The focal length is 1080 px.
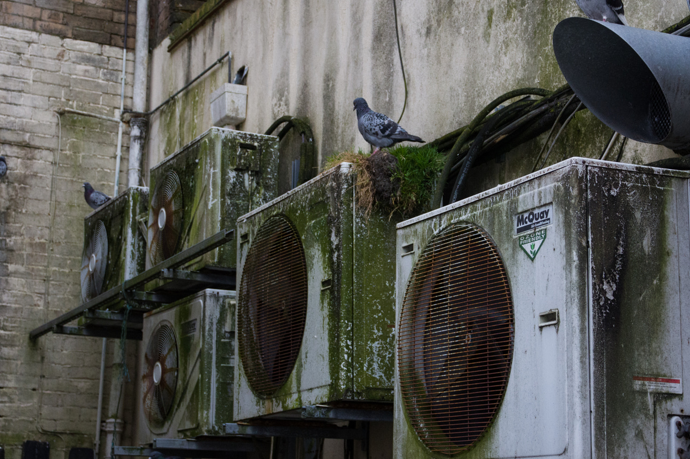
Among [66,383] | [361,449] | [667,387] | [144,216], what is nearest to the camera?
[667,387]

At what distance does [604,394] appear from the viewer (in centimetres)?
271

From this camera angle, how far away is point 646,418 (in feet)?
8.98

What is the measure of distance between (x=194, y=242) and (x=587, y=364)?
2.84 metres

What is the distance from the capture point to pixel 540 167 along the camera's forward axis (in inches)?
152

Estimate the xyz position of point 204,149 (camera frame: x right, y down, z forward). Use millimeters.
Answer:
(-681, -388, 5265)

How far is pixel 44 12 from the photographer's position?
7.82 m

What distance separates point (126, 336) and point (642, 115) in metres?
4.31

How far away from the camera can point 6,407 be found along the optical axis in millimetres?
7073

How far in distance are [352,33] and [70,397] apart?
11.2 feet

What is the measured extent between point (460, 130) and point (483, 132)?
284mm

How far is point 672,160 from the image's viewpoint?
10.00 ft

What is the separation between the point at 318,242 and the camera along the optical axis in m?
3.98

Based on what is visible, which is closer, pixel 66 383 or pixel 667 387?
pixel 667 387

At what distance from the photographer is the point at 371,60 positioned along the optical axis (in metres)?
5.19

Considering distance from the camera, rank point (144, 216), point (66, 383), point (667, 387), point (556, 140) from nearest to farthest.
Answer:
point (667, 387) < point (556, 140) < point (144, 216) < point (66, 383)

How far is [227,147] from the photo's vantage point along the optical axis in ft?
17.3

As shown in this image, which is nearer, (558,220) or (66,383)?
(558,220)

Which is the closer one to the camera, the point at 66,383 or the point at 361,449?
the point at 361,449

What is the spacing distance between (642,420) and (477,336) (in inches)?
20.5

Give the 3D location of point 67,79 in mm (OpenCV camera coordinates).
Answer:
(-1997, -1079, 7782)

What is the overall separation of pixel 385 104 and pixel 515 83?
991mm

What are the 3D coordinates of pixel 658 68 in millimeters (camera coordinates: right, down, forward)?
(828, -426, 2880)
